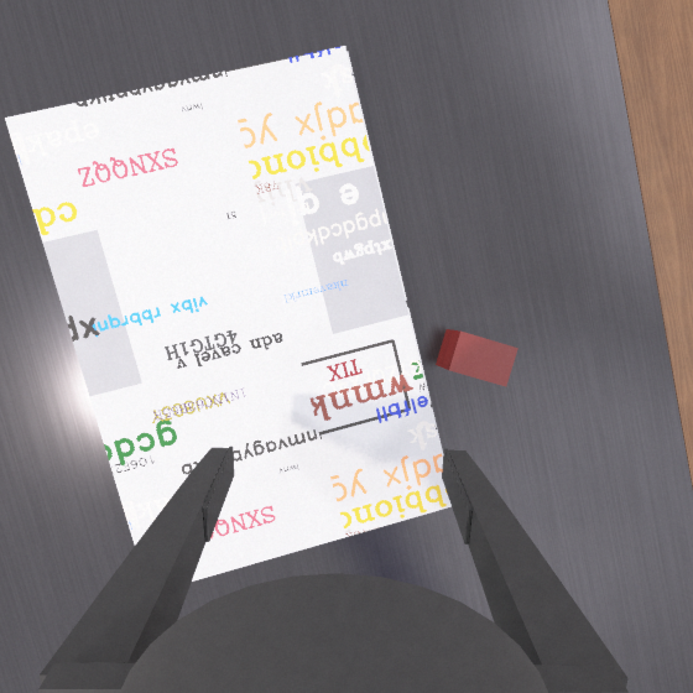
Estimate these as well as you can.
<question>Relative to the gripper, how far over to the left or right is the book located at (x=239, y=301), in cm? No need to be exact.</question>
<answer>5 cm to the left</answer>
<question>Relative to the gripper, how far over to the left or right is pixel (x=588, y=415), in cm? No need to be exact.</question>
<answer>13 cm to the right</answer>
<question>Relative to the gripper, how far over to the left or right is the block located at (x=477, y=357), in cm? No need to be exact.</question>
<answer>6 cm to the right</answer>
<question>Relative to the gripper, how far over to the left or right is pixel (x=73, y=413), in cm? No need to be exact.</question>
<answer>13 cm to the left</answer>
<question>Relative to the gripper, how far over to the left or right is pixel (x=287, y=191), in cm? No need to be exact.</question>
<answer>2 cm to the left</answer>
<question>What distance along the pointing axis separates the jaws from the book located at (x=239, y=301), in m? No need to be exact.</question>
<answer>~0.07 m</answer>
